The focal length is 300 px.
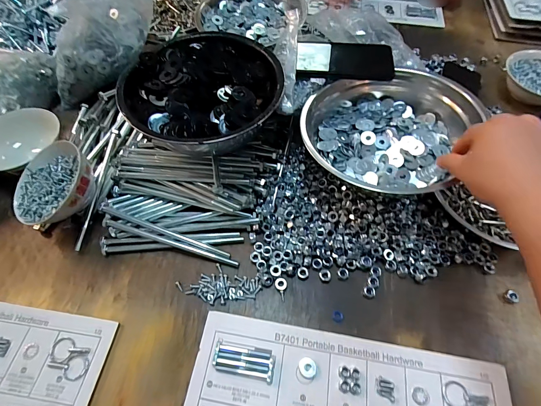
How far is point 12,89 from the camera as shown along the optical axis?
0.555 metres

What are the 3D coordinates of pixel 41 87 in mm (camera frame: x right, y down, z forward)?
(-468, -237, 604)

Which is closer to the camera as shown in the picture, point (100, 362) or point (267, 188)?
point (100, 362)

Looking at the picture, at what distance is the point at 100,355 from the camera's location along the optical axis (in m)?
0.382

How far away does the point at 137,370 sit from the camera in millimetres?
378

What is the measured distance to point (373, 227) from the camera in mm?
440

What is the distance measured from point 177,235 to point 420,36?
0.772 metres

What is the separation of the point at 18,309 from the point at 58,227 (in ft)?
0.421

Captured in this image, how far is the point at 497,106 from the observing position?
619mm

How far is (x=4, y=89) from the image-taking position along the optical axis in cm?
54.9

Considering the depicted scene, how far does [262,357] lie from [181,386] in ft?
0.343

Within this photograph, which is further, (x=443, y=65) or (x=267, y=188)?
(x=443, y=65)

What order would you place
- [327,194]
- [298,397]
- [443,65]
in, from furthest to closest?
1. [443,65]
2. [327,194]
3. [298,397]

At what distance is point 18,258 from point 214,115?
1.224ft

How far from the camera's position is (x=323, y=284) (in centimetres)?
42.8

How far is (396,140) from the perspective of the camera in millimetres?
451

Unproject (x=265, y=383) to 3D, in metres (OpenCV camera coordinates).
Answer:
(-0.007, 0.222, 0.363)

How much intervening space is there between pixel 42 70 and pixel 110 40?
16.9 centimetres

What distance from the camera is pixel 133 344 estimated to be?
1.289 feet

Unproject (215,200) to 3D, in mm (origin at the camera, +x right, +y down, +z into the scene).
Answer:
(-83, -3, 449)

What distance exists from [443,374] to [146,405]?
0.368m

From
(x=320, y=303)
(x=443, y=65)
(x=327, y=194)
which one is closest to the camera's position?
(x=320, y=303)
